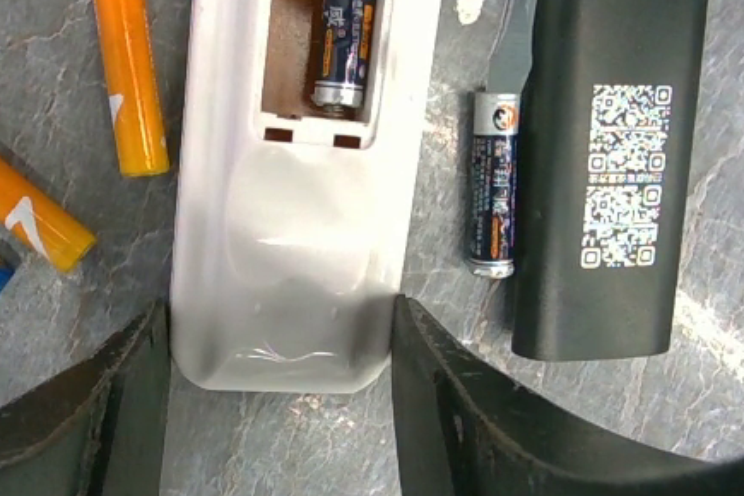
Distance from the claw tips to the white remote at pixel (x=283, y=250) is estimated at 2 centimetres.
